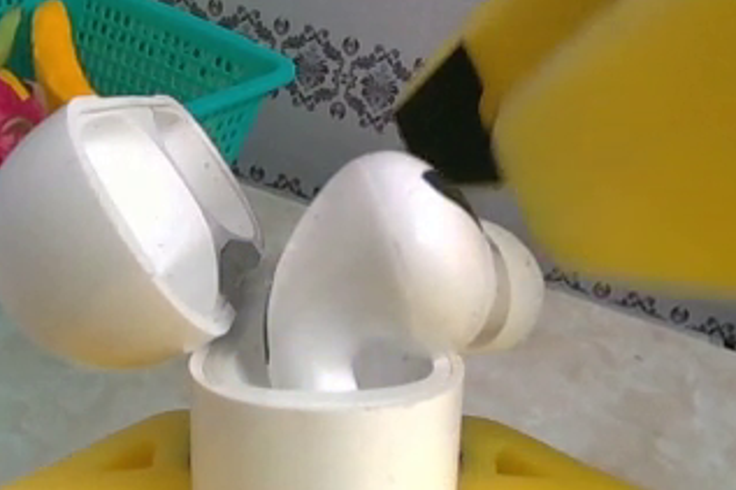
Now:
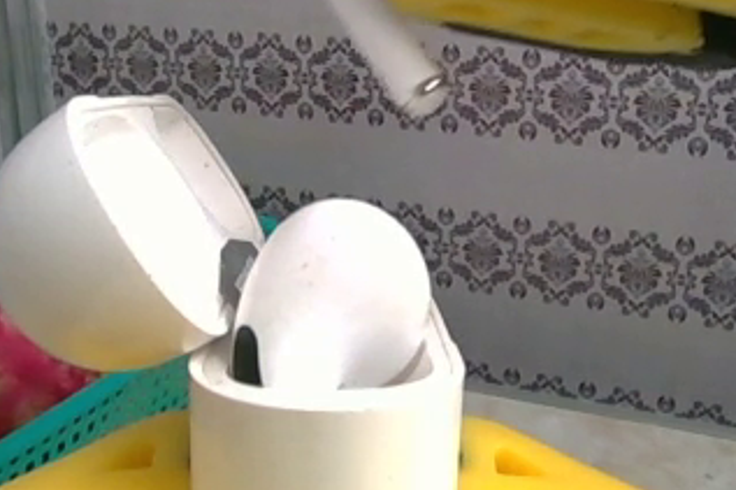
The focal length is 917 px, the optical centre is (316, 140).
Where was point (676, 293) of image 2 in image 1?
hidden
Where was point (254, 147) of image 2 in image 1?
out of view
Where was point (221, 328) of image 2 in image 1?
on the gripper
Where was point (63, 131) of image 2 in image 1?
on the gripper
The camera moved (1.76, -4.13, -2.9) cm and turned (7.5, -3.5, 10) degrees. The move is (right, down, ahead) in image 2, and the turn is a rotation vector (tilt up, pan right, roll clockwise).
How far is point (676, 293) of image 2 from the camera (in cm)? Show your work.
In image 1: hidden, so can't triangulate
Estimated depth: about 67.5 cm
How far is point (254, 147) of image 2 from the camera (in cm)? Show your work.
In image 1: out of view, so can't triangulate
Estimated depth: about 76.9 cm
